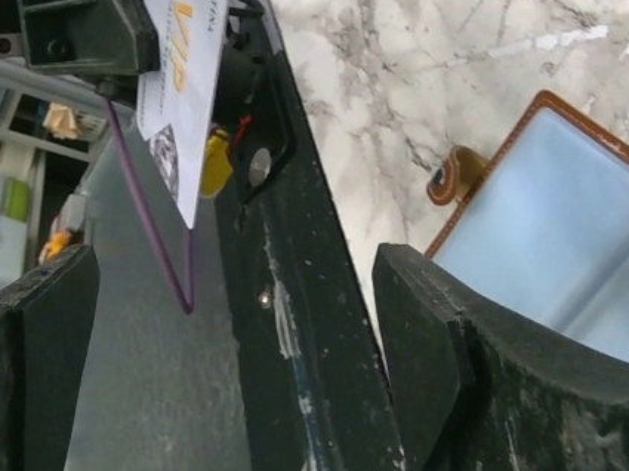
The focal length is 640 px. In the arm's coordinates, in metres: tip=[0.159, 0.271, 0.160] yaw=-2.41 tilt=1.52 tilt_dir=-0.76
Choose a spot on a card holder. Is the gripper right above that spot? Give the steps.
Card holder: at (582, 237)
Spot straight below the gripper: (616, 359)
Gap right in the image ≈ 0.007 m (as if seen from straight overhead; perspective puts the point's pixel left of the landing spot)
Gap up in the image ≈ 0.042 m
Image right, in the arm's axes = (cos(yaw), sin(yaw)) = (cos(-2.41), sin(-2.41)) = (-0.744, -0.668)
Image up, in the arm's axes = (-sin(yaw), cos(yaw)) = (0.668, -0.744)
Move = gap right × image right + gap up × image up = 0.007 × (-0.744, -0.668) + 0.042 × (0.668, -0.744) = (0.023, -0.036) m
Target = tip + move = (0.159, 0.271) + (0.023, -0.036) = (0.182, 0.235) m
Distance to move = √(0.023² + (-0.036)²) = 0.043 m
Lined up (within 0.02 m)? 0.043 ≥ 0.02, so no
